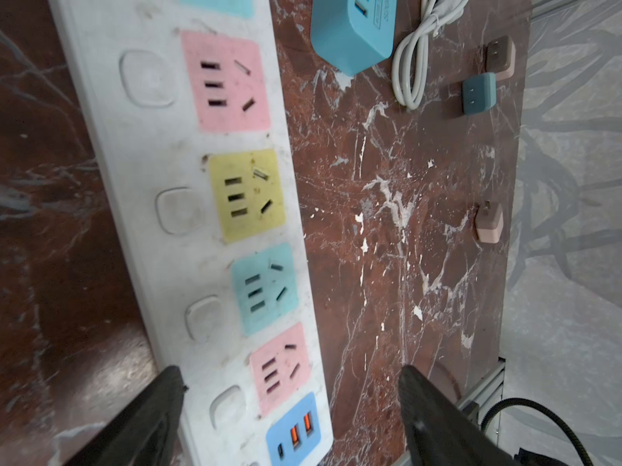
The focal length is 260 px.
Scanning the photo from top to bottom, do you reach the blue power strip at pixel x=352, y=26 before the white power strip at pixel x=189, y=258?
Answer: Yes.
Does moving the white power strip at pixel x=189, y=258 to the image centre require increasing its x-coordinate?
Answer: Yes.
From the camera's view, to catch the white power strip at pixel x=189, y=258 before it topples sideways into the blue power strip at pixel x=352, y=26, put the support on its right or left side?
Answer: Right.
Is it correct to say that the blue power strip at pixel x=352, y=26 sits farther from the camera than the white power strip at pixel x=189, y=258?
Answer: Yes.
